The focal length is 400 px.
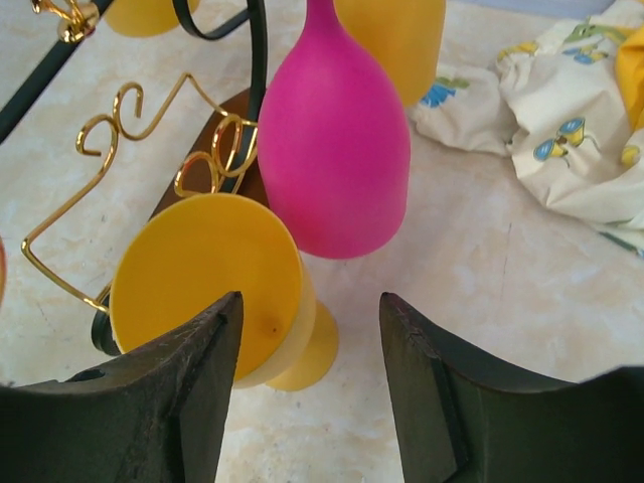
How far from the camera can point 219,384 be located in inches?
4.38

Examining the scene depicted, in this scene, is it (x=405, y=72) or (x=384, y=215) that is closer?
(x=384, y=215)

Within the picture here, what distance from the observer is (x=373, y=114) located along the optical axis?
16.2 cm

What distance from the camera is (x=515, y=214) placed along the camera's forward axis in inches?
12.68

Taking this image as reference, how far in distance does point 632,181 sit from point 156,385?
296mm

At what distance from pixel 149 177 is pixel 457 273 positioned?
304 millimetres

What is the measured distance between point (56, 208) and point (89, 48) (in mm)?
219

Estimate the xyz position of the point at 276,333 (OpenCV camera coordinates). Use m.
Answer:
(-0.018, 0.034, 0.153)

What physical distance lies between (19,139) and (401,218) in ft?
1.49

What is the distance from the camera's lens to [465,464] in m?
0.07

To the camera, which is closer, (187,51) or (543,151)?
(543,151)

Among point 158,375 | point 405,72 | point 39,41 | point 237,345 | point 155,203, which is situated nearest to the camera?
point 158,375

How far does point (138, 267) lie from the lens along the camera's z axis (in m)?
0.18

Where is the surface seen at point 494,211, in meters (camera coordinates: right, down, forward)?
(0.143, -0.027, 0.326)

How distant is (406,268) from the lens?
1.049ft

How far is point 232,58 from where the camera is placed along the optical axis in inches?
17.06

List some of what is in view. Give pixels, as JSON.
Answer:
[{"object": "glass", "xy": [205, 276]}]

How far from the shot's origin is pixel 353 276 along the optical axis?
324 millimetres
